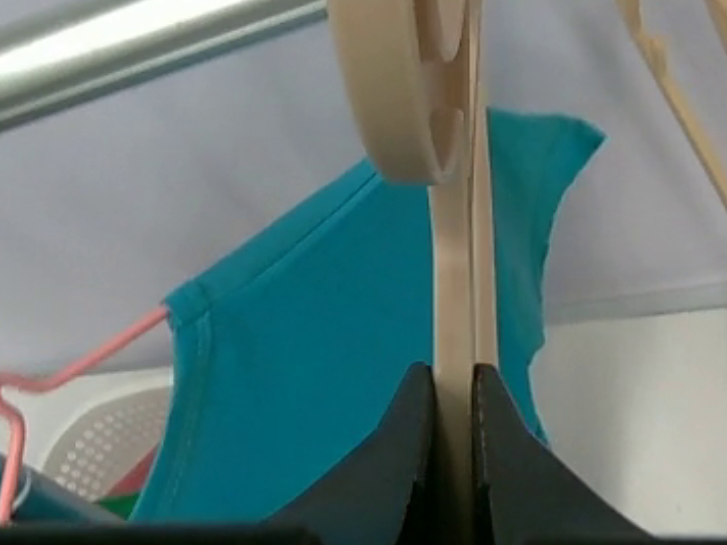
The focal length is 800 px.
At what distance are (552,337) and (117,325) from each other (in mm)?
430

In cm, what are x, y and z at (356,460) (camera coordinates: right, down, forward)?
(-0.1, 2.2, 9.6)

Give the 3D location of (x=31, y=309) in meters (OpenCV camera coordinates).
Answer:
(-0.320, 0.036, 0.823)

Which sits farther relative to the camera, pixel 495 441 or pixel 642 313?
pixel 642 313

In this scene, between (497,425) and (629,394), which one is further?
(629,394)

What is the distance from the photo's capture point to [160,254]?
71.3cm

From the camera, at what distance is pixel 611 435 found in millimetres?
622

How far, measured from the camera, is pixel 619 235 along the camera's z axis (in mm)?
618

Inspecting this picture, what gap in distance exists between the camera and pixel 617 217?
0.599m

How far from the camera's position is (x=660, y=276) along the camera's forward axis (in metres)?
0.656

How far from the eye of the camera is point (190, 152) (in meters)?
0.595

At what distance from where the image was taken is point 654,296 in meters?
0.668

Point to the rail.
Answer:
(115, 31)

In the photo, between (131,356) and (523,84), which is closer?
(523,84)

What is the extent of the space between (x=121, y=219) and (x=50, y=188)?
5.7 centimetres

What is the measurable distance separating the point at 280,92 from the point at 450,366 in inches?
16.86

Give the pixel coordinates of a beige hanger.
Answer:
(368, 5)

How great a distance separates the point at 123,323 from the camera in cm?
82.6

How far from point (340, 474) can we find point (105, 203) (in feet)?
1.988
